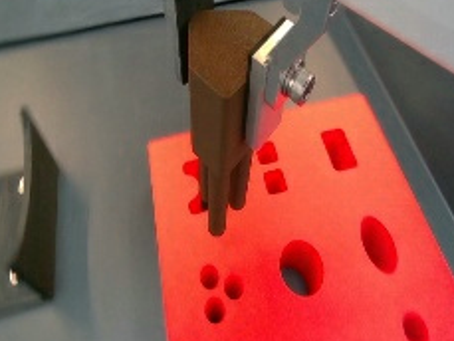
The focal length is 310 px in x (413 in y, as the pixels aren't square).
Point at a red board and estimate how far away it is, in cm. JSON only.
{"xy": [377, 312], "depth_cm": 23.4}
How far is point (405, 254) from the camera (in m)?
0.253
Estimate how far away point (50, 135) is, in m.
0.371
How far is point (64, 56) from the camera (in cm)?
42.9
